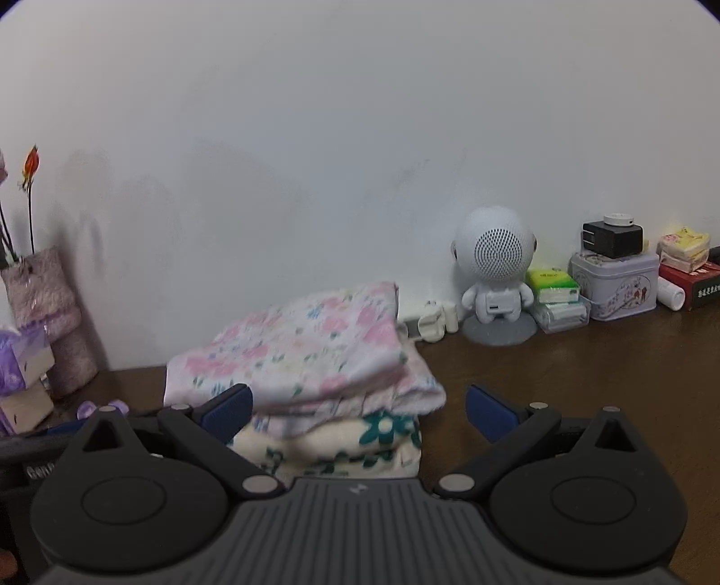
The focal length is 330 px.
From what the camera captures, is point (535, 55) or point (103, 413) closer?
point (103, 413)

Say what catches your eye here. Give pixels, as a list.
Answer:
- red box [693,281]

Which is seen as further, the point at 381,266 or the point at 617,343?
the point at 381,266

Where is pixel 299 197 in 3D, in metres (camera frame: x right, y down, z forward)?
(-0.069, -0.122, 0.365)

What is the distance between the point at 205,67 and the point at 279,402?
15.81 inches

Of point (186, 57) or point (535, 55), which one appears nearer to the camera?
point (535, 55)

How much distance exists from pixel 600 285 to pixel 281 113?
0.398 m

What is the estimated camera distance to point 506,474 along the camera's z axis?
59 mm

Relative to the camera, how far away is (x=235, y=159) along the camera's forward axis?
35.3 centimetres

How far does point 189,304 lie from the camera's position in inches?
16.82

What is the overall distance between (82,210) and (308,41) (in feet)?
1.408

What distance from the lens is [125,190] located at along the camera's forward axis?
37.5 centimetres

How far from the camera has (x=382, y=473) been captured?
0.635 feet

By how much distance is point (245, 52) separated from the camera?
0.986 feet

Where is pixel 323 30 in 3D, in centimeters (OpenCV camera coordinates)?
(-4.2, -31.3, 28.6)

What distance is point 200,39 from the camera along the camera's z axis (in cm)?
29.2

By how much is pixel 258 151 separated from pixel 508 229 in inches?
11.12

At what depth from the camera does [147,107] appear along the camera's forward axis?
32.9 cm
